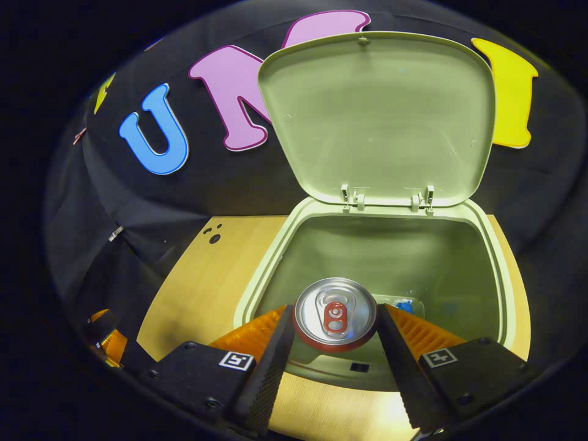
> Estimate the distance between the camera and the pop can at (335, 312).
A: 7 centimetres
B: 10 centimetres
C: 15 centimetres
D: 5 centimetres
B
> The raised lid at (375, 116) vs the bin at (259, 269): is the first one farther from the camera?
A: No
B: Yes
A
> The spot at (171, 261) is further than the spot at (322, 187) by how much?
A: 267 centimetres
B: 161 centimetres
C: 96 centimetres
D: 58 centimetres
D
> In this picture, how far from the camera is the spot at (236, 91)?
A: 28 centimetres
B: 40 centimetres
A
